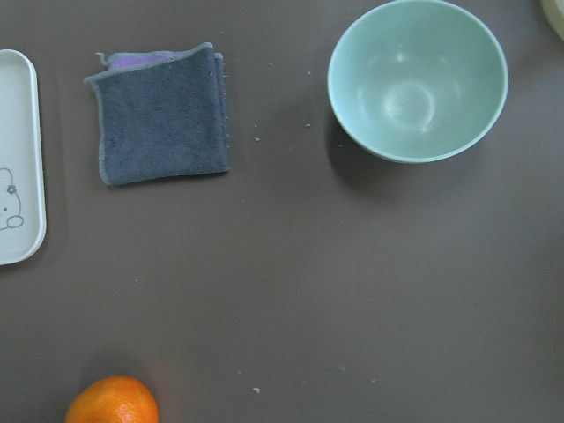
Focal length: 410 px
I need the actual distance from point <173, 334> to point <30, 248>, not the on-screen one. (in inches)

6.4

Camera distance of point <173, 334> (inches)?

14.6

Can you tell how far point <63, 180> is from the camera (inches)?

16.0

Am I right that point <123, 164> is closer to the camera than point <83, 401>, or not? (yes/no)

No.

Tell me the distance from the viewpoint to point <30, 248>. (in inches)

15.3

Estimate the distance from the camera to point <545, 173>. (in inches)

13.7

Depth reading at point <312, 177> (inches)?

14.7

Measure the straight-line distance from point <123, 164> to point <63, 180>. (in inches)

2.9

